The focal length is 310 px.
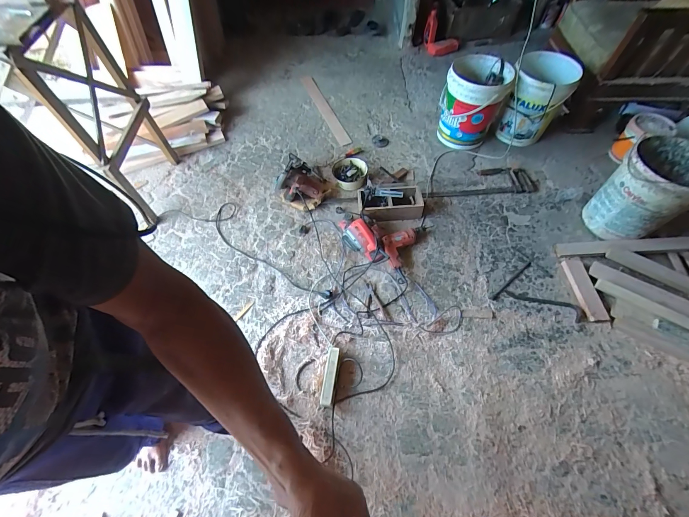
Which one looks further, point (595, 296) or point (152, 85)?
point (152, 85)

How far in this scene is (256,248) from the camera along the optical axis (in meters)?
1.450

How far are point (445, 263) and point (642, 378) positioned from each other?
798 millimetres

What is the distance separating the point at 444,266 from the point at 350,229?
1.482 ft

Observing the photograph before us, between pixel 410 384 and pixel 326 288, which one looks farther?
pixel 326 288

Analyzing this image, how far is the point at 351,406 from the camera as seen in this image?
110.5 cm

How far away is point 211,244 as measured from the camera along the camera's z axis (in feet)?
4.810

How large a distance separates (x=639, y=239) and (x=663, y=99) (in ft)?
3.347

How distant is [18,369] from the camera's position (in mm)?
229

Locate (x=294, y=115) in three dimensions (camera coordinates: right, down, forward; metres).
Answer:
(-0.294, -0.842, 1.832)

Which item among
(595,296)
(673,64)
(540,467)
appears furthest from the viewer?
(673,64)

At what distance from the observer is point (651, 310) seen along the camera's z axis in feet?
3.982

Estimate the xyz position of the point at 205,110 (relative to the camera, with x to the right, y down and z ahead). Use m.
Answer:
(-0.779, -0.825, 1.745)

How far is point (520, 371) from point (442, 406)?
32.1 centimetres

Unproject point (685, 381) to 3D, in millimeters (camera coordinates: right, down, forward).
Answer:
(1216, 440, 1112)

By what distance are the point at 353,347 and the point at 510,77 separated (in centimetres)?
162.0

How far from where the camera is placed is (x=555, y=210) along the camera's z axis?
5.108ft

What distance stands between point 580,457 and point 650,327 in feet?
1.897

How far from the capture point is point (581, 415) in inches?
42.33

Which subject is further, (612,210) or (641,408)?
(612,210)

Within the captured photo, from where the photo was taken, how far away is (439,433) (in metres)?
1.056

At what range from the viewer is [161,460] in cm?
102.0

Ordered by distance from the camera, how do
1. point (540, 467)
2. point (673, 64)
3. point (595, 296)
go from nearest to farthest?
point (540, 467), point (595, 296), point (673, 64)
